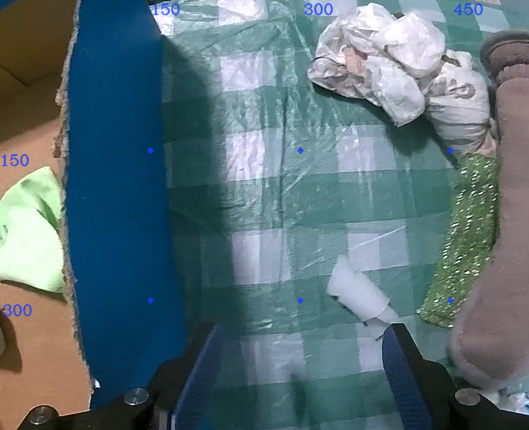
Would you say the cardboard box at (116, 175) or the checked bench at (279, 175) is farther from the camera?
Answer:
The checked bench.
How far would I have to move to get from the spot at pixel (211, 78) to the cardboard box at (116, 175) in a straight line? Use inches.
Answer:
4.5 inches.
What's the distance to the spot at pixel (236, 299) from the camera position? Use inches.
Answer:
7.5 inches.
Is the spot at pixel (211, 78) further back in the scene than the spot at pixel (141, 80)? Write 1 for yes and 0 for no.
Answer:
1
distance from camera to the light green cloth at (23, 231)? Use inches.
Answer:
7.5 inches.
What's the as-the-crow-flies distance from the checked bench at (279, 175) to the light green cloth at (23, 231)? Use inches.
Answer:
6.9 inches.
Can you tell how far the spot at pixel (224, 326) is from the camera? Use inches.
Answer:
7.5 inches.
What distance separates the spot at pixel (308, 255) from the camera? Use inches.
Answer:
7.6 inches.
